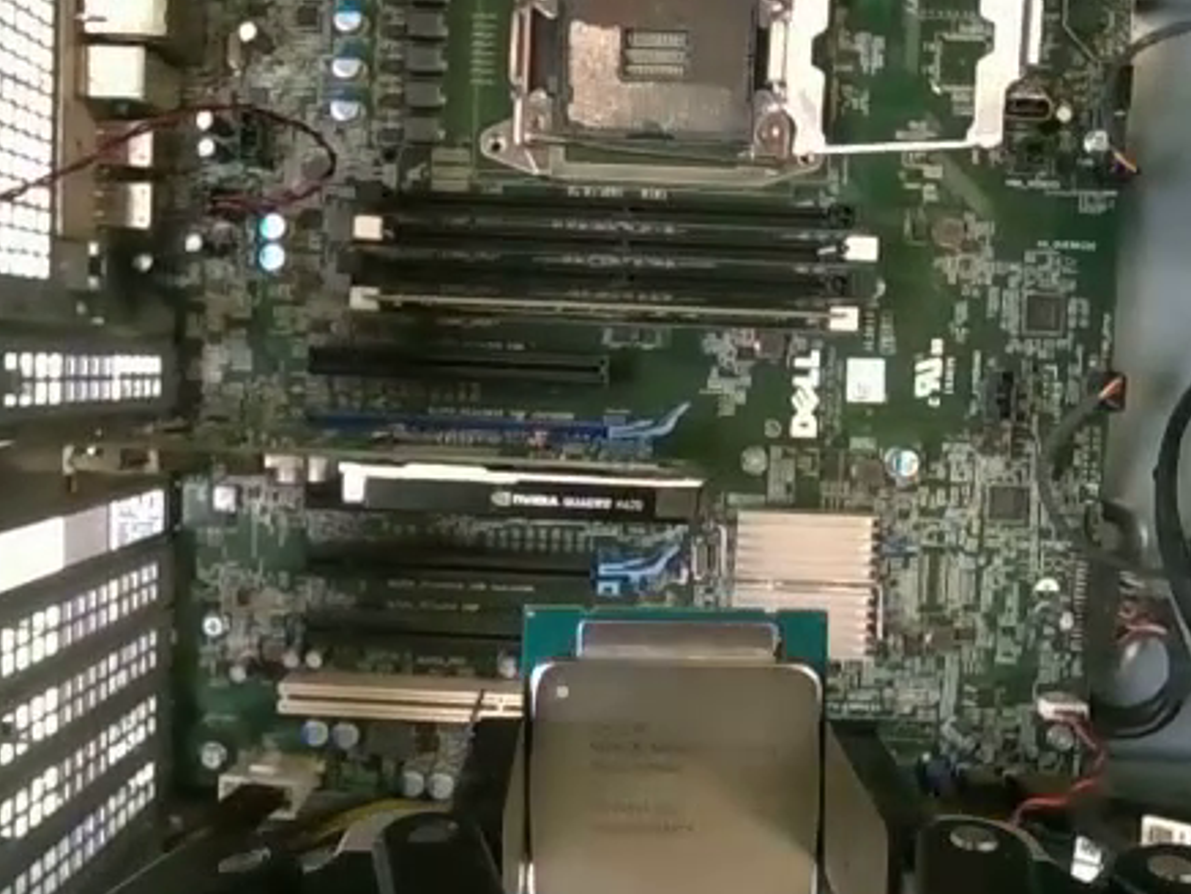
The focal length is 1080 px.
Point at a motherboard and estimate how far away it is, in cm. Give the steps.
Position in the image: (648, 252)
Opposite edges: (176, 278), (1113, 278)
Span in the image = 1113 - 176 = 937 px
Physical span ≈ 28.6 cm
Depth = focal length × physical span / span in the image = 1080 × 28.6 / 937 = 33.0 cm
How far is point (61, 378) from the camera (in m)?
0.262
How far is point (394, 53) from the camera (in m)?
0.325
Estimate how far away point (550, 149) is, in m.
0.325
